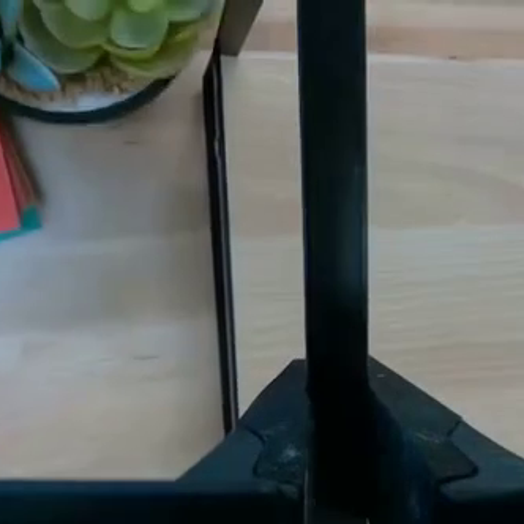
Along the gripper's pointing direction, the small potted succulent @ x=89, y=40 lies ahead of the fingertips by 8.5 cm.
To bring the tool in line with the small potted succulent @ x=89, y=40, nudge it left.
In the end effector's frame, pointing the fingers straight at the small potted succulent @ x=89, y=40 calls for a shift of 7.2 cm left and 7.5 cm up.
